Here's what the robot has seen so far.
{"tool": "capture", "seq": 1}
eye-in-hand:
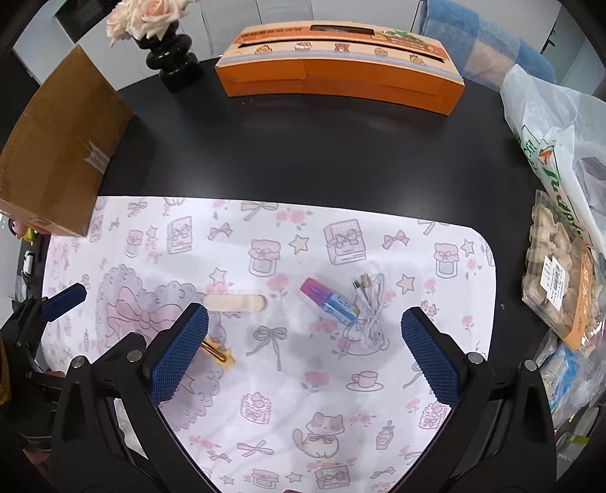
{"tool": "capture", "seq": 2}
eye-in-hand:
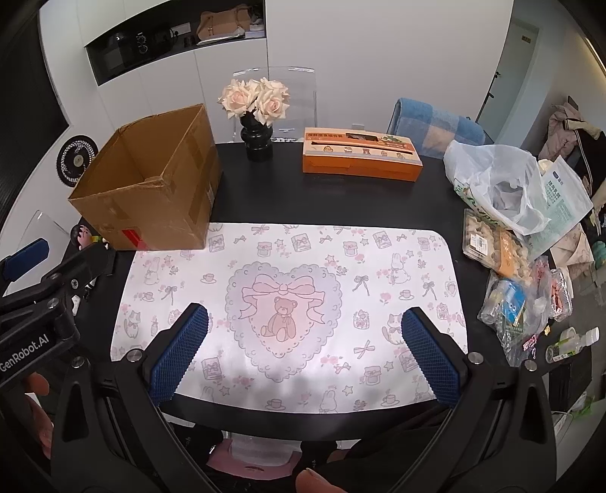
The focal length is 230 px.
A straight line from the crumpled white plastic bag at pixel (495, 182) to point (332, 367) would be 732 millimetres long.
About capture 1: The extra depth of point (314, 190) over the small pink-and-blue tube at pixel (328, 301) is 49 millimetres.
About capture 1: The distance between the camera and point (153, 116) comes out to 318 millimetres.
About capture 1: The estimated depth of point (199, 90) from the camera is 319 millimetres.
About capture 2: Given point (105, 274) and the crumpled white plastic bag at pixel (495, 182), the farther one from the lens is the crumpled white plastic bag at pixel (495, 182).
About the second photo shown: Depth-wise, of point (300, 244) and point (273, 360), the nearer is point (273, 360).
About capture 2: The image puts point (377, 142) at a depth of 610 millimetres.
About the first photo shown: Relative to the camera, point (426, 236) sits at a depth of 219 millimetres.
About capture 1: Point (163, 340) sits 77 millimetres from the camera.
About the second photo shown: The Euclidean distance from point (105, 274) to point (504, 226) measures 1117 millimetres.
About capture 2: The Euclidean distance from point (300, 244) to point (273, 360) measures 248 millimetres.
